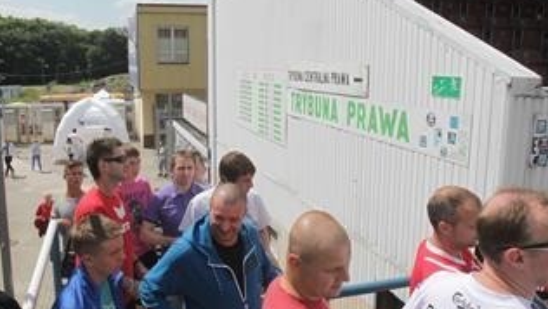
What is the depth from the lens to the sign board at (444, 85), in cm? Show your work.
Opposite edges: (430, 87), (462, 87)
Actual span parallel to the image plane ≈ 29.2 cm
Apparent span = 462 - 430 = 32 px
Focal length ≈ 520 px
Depth = focal length × actual span / apparent span = 520 × 29.2 / 32 = 474.5 cm
